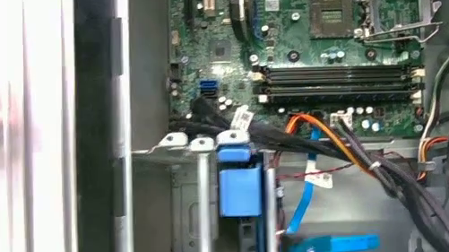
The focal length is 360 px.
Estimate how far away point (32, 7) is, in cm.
36.2
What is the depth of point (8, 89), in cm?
36.1
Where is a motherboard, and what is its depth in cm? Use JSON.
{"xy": [280, 34], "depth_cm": 34.4}
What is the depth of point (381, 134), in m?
0.343
